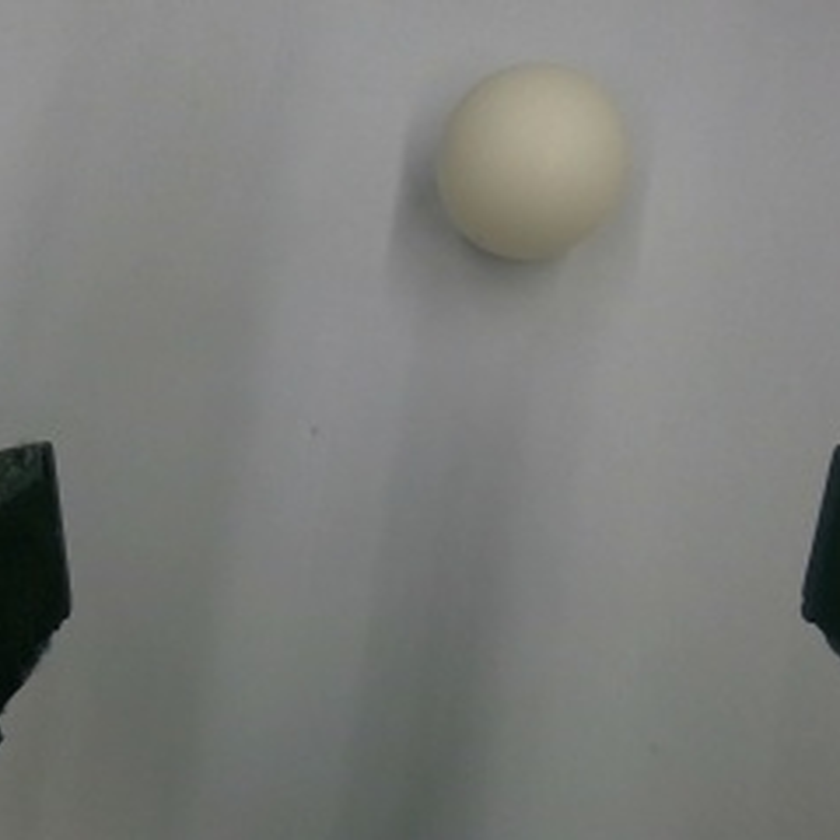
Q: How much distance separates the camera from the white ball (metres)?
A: 0.150 metres.
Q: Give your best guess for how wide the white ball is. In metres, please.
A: 0.038 metres.
